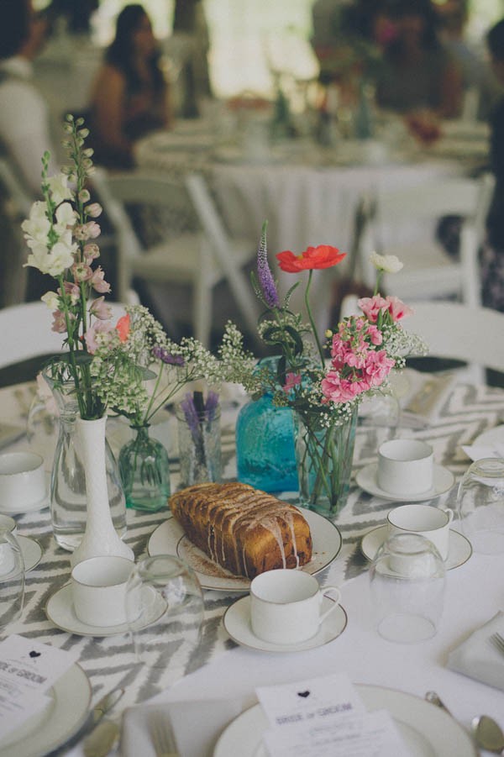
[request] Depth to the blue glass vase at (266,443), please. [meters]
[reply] approximately 1.66 metres
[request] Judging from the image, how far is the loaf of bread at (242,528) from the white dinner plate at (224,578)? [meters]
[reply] approximately 0.06 metres
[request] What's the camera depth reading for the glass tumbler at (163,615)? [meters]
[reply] approximately 1.36 metres
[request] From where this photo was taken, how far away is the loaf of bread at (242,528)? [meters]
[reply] approximately 1.45 metres
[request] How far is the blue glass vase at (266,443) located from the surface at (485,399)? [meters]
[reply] approximately 0.47 metres
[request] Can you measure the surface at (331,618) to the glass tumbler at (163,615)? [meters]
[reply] approximately 0.18 metres
